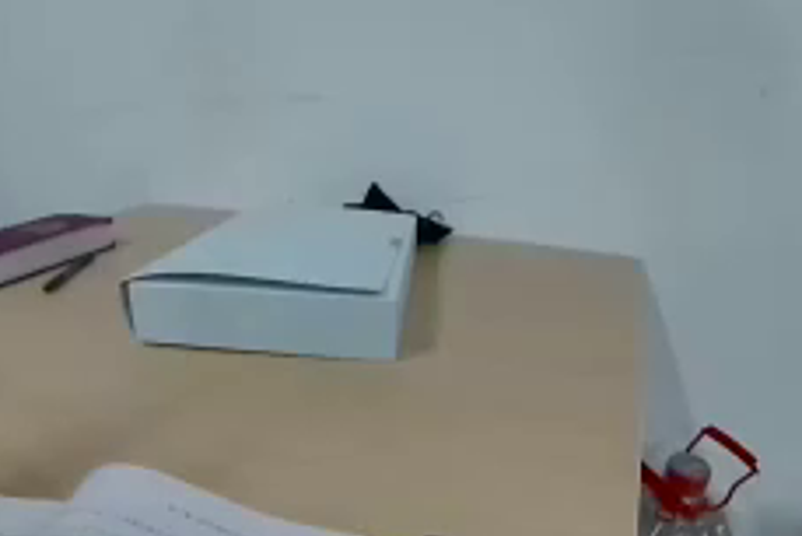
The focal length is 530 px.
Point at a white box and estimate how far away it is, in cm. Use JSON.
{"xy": [274, 282], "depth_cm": 42.6}
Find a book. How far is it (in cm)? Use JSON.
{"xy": [1, 257], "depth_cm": 57.8}
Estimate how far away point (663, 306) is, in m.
0.736
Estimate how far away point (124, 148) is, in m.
1.074
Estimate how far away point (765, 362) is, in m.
0.698
